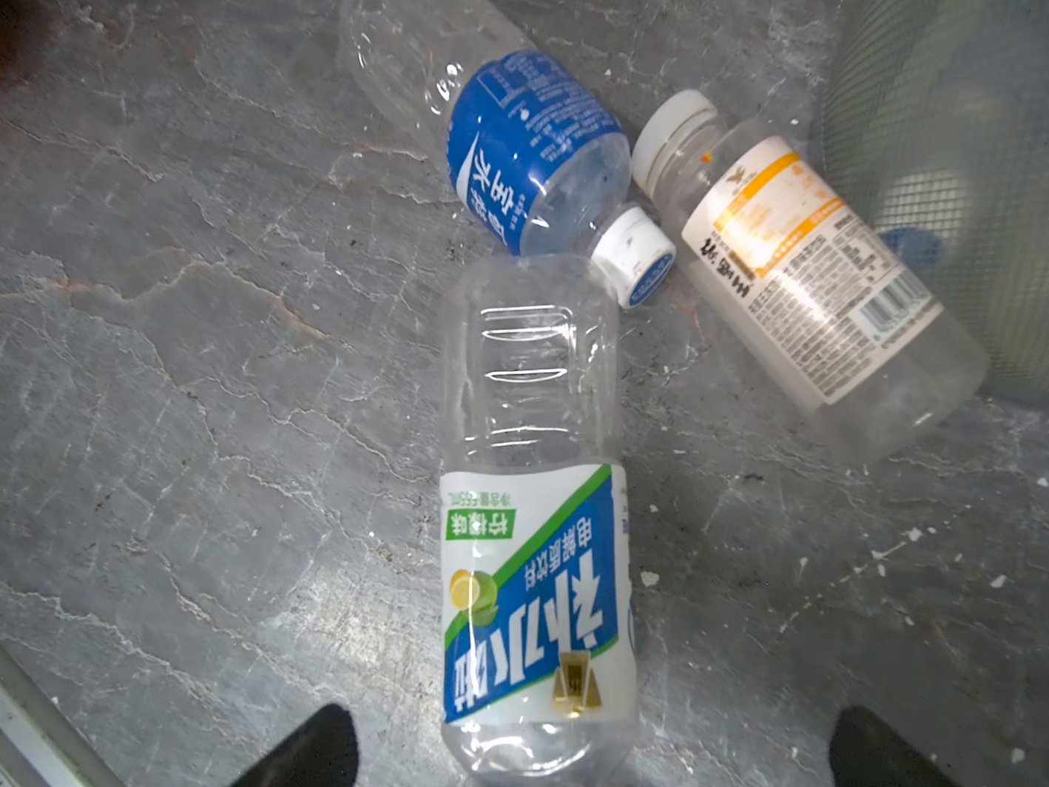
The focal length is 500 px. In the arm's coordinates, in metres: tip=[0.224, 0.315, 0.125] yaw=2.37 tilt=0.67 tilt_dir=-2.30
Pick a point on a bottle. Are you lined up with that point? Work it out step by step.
Bottle: at (861, 346)
Spot straight below the gripper: (596, 665)
Gap right in the picture ≈ 0.090 m
Gap up in the picture ≈ 0.093 m
Picture right, in the arm's axes = (cos(yaw), sin(yaw)) = (cos(2.37), sin(2.37)) = (-0.717, 0.697)
Picture up, in the arm's axes = (-sin(yaw), cos(yaw)) = (-0.697, -0.717)
Move = gap right × picture right + gap up × picture up = 0.090 × (-0.717, 0.697) + 0.093 × (-0.697, -0.717) = (-0.129, -0.004) m
Goal = tip + move = (0.224, 0.315) + (-0.129, -0.004) = (0.095, 0.311) m
Length of the move = √((-0.129)² + (-0.004)²) = 0.129 m
Lined up (within 0.02 m)? 0.129 ≥ 0.02, so no
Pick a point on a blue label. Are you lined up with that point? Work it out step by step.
Blue label: at (526, 115)
Spot straight below the gripper: (596, 665)
Gap right in the picture ≈ -0.023 m
Gap up in the picture ≈ 0.171 m
Picture right, in the arm's axes = (cos(yaw), sin(yaw)) = (cos(2.37), sin(2.37)) = (-0.717, 0.697)
Picture up, in the arm's axes = (-sin(yaw), cos(yaw)) = (-0.697, -0.717)
Move = gap right × picture right + gap up × picture up = -0.023 × (-0.717, 0.697) + 0.171 × (-0.697, -0.717) = (-0.103, -0.139) m
Goal = tip + move = (0.224, 0.315) + (-0.103, -0.139) = (0.121, 0.176) m
Length of the move = √((-0.103)² + (-0.139)²) = 0.173 m
Lined up (within 0.02 m)? 0.173 ≥ 0.02, so no
